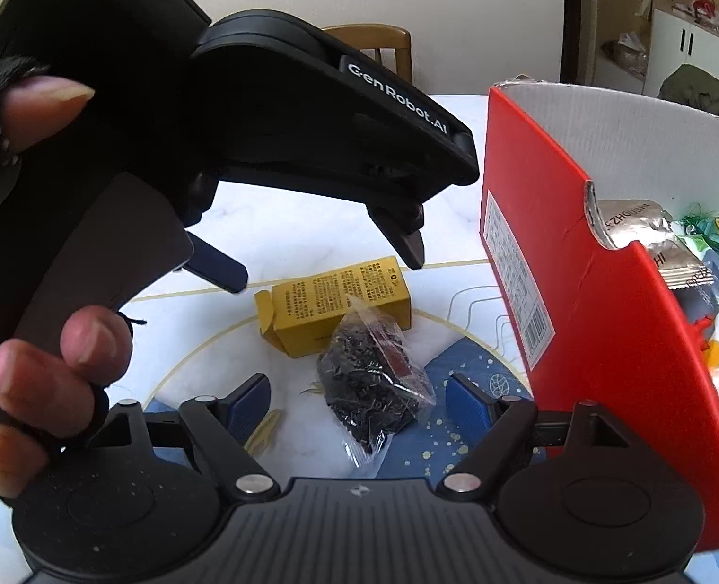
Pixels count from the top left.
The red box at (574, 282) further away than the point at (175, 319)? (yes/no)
no

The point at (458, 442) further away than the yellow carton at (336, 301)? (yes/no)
no

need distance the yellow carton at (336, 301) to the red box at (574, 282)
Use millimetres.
As the crow flies, the yellow carton at (336, 301) to the red box at (574, 282) is 111 millimetres.

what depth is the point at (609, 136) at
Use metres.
The camera sees the point at (609, 136) at a depth of 0.17 metres.

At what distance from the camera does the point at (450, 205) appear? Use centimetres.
From where the picture was taken, the point at (450, 205) is about 26 centimetres away.

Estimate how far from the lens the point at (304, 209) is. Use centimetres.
From where the picture was taken, the point at (304, 209) is about 28 centimetres away.

